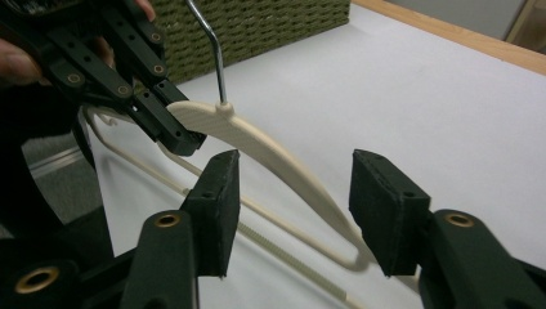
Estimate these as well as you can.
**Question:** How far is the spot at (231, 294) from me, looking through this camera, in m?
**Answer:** 0.196 m.

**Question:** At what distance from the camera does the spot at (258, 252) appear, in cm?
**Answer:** 21.6 cm.

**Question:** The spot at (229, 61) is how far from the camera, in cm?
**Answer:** 40.3 cm.

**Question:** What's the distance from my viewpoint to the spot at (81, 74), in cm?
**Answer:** 15.0 cm.

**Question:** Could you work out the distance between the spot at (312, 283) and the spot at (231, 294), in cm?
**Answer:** 5.8 cm.

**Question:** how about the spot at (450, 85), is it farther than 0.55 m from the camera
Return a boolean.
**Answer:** False

